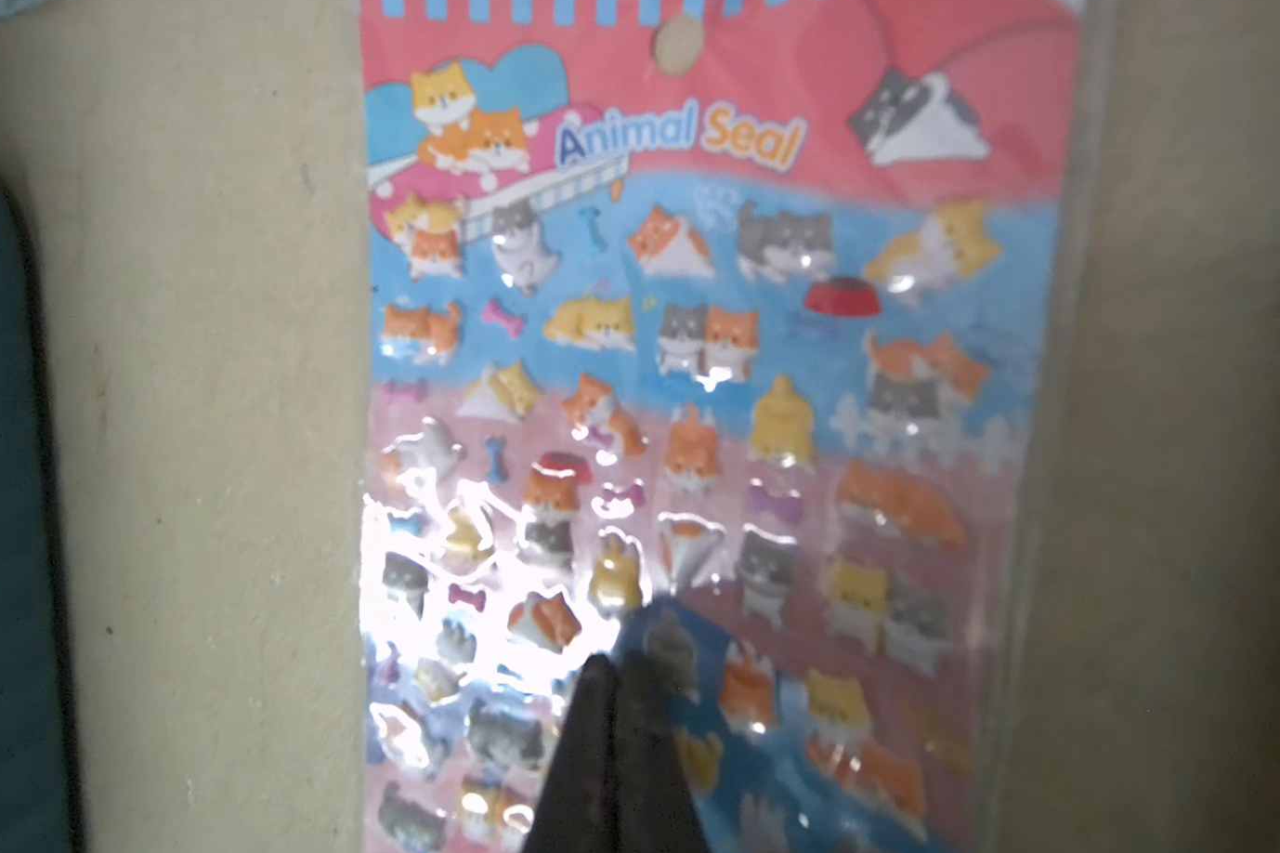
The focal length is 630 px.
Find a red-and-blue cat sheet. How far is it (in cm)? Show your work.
Pixel: (715, 278)
Edges: (375, 384), (1036, 381)
Size in the image = sqrt((1036 - 375)^2 + (384 - 381)^2) = 661 px
Physical size: about 9.7 cm
Depth = focal length * physical size / size in the image = 630 * 9.7 / 661 = 9.2 cm
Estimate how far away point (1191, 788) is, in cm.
7.2
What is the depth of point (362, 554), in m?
0.124
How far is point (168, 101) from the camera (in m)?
0.141
